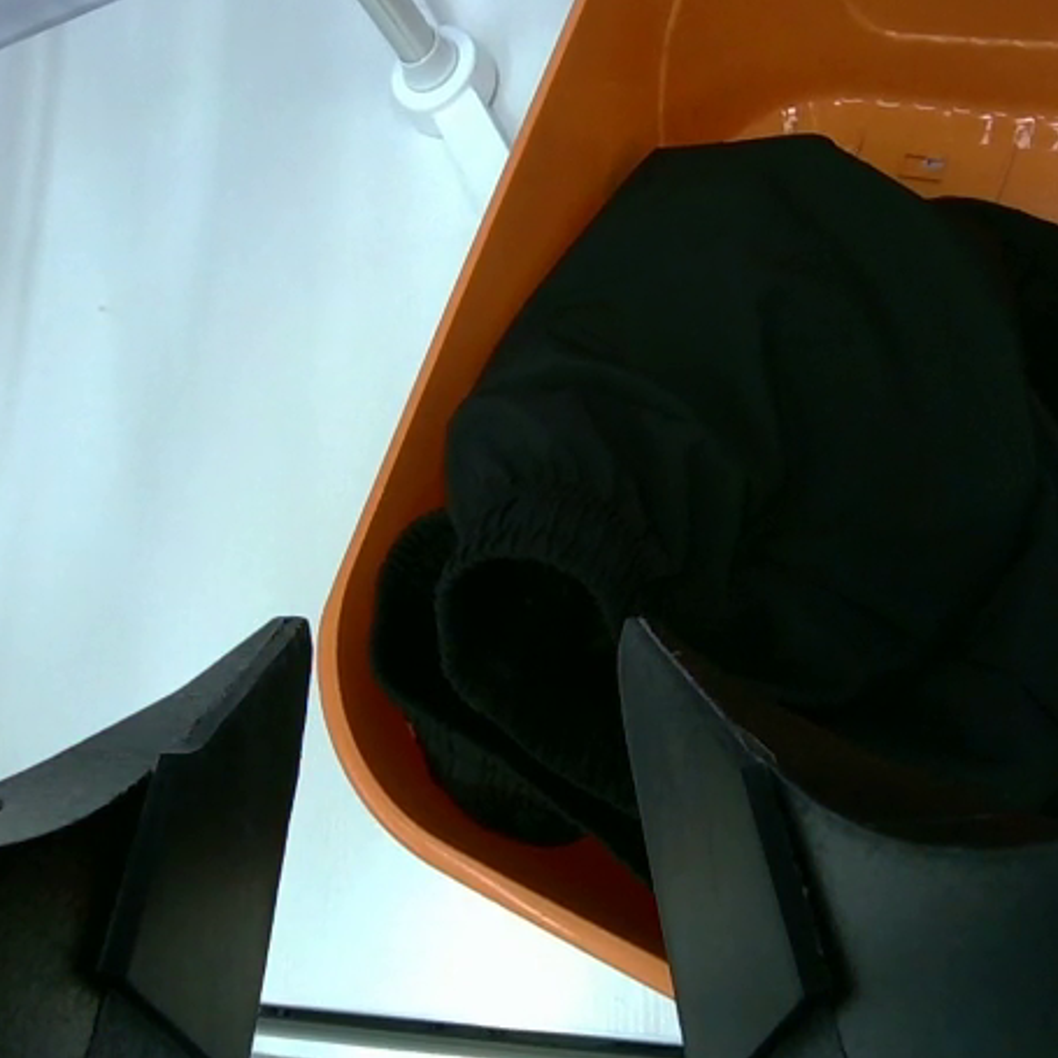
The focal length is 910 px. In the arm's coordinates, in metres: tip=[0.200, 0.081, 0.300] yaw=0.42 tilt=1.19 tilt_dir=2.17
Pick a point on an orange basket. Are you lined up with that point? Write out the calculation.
Orange basket: pixel (1033, 82)
Where the gripper would land, going straight down: (729, 728)
Offset right in the image ≈ 0.155 m
Offset up in the image ≈ 0.261 m
Image right, in the arm's axes = (cos(yaw), sin(yaw)) = (cos(0.42), sin(0.42)) = (0.913, 0.408)
Image up, in the arm's axes = (-sin(yaw), cos(yaw)) = (-0.408, 0.913)
Move = offset right · image right + offset up · image up = 0.155 · (0.913, 0.408) + 0.261 · (-0.408, 0.913) = (0.035, 0.302) m
New position = tip + move = (0.200, 0.081) + (0.035, 0.302) = (0.235, 0.383) m
Length of the move = √(0.035² + 0.302²) = 0.304 m
Lined up (within 0.02 m)? 0.304 ≥ 0.02, so no
